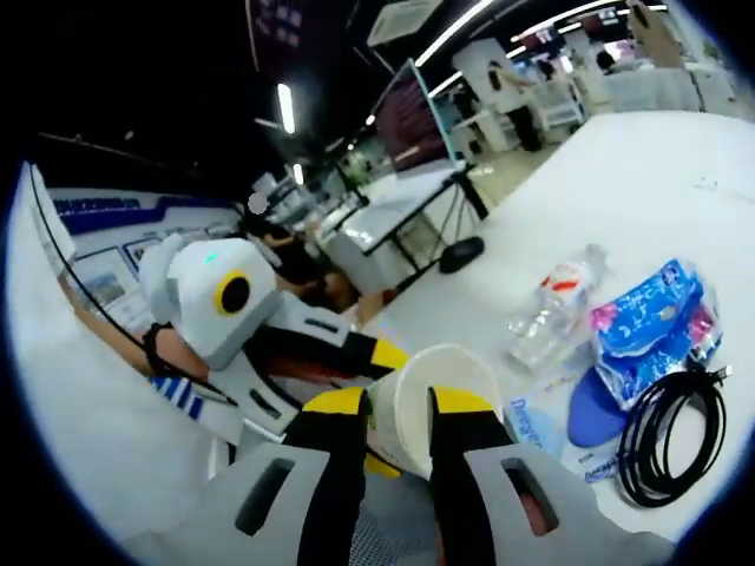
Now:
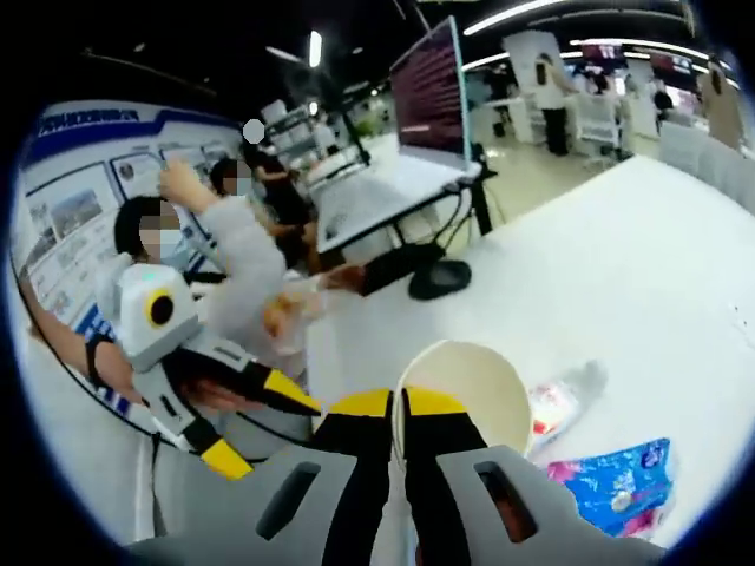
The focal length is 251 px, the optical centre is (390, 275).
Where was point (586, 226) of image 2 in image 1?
[561, 182]
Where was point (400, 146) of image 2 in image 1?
[397, 174]
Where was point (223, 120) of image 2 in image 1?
[219, 203]
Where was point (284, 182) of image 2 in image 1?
[293, 245]
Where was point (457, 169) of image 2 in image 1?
[447, 168]
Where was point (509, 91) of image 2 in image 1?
[473, 108]
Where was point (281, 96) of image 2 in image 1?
[268, 168]
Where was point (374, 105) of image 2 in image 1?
[354, 159]
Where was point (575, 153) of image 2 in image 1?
[548, 144]
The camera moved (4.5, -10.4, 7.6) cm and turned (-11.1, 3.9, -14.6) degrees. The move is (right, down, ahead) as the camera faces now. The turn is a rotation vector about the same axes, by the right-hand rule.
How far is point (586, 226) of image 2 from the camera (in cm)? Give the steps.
Same point in image 1: (561, 182)
Lens distortion: too large to triangulate
Depth by eye ≈ 35.0 cm
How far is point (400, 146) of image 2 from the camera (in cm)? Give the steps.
Same point in image 1: (397, 174)
Lens distortion: too large to triangulate
Depth by eye ≈ 57.1 cm
